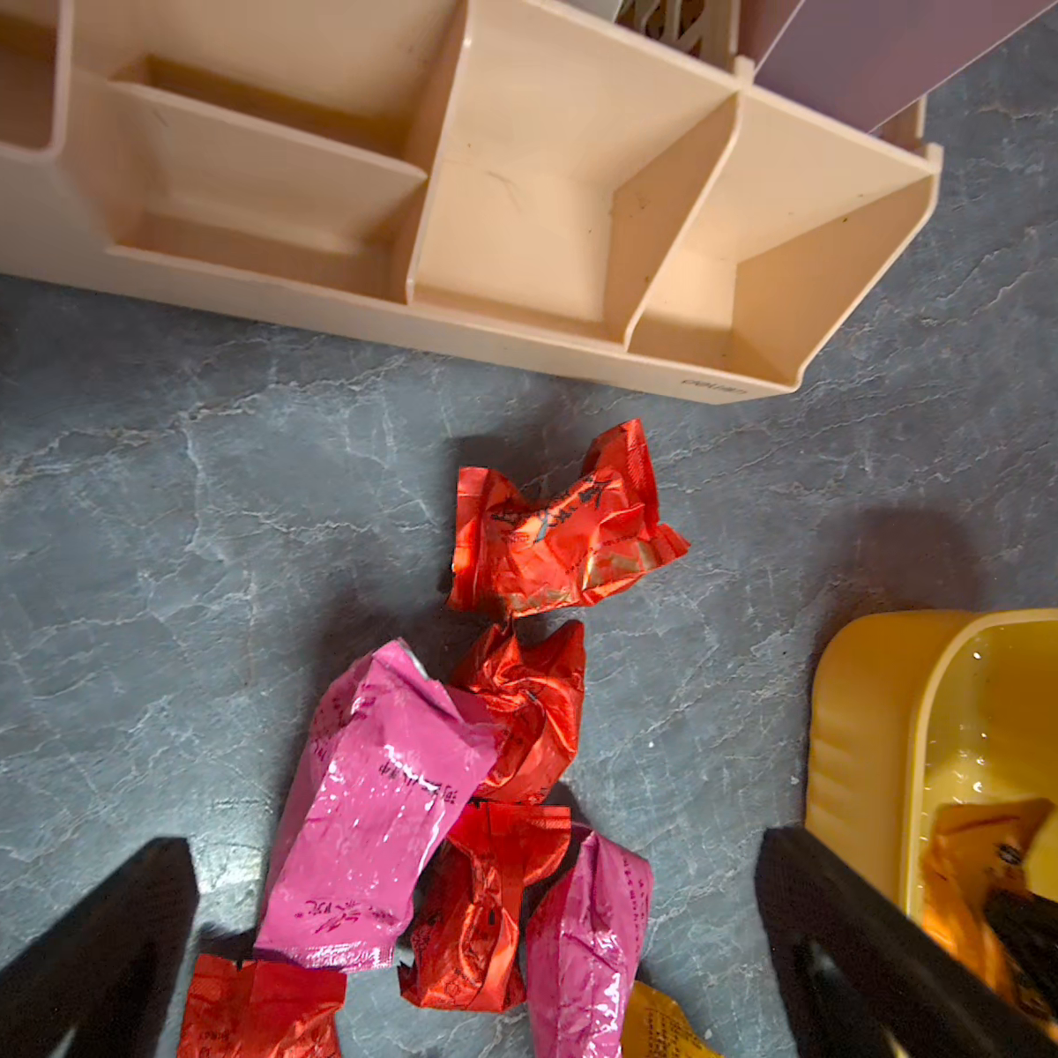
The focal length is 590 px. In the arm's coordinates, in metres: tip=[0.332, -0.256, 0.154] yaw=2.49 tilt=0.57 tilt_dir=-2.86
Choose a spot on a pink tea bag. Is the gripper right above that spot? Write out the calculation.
Pink tea bag: pixel (392, 769)
Spot straight below the gripper: (369, 691)
Error right in the picture ≈ 0.006 m
Error up in the picture ≈ -0.022 m
Picture right, in the arm's axes = (cos(yaw), sin(yaw)) = (cos(2.49), sin(2.49)) = (-0.795, 0.606)
Picture up, in the arm's axes = (-sin(yaw), cos(yaw)) = (-0.606, -0.795)
Move = error right × picture right + error up × picture up = 0.006 × (-0.795, 0.606) + (-0.022) × (-0.606, -0.795) = (0.009, 0.021) m
New position = tip + move = (0.332, -0.256) + (0.009, 0.021) = (0.341, -0.235) m
Length of the move = √(0.009² + 0.021²) = 0.023 m
Lined up (within 0.02 m)? 0.023 ≥ 0.02, so no
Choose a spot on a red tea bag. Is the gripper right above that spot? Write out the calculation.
Red tea bag: pixel (563, 553)
Spot straight below the gripper: (369, 691)
Error right in the picture ≈ 0.074 m
Error up in the picture ≈ 0.037 m
Picture right, in the arm's axes = (cos(yaw), sin(yaw)) = (cos(2.49), sin(2.49)) = (-0.795, 0.606)
Picture up, in the arm's axes = (-sin(yaw), cos(yaw)) = (-0.606, -0.795)
Move = error right × picture right + error up × picture up = 0.074 × (-0.795, 0.606) + 0.037 × (-0.606, -0.795) = (-0.081, 0.015) m
New position = tip + move = (0.332, -0.256) + (-0.081, 0.015) = (0.251, -0.241) m
Length of the move = √((-0.081)² + 0.015²) = 0.082 m
Lined up (within 0.02 m)? 0.082 ≥ 0.02, so no
